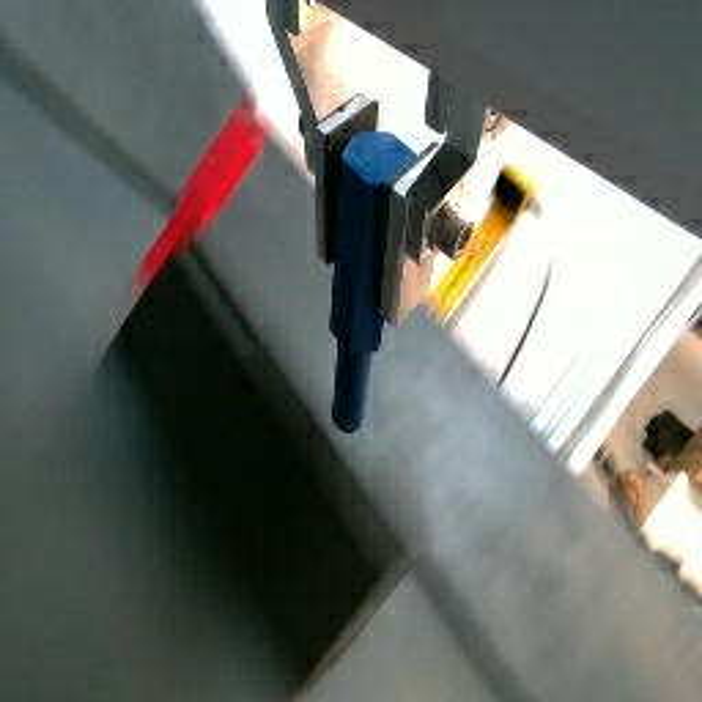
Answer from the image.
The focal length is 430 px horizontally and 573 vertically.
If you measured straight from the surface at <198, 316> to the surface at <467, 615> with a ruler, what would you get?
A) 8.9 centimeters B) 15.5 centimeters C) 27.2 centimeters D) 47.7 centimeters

C) 27.2 centimeters

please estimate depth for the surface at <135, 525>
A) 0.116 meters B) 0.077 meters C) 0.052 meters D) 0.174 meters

A) 0.116 meters

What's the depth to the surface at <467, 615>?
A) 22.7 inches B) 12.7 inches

B) 12.7 inches

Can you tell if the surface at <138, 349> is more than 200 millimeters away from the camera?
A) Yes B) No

B) No

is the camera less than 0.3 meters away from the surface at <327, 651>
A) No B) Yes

B) Yes

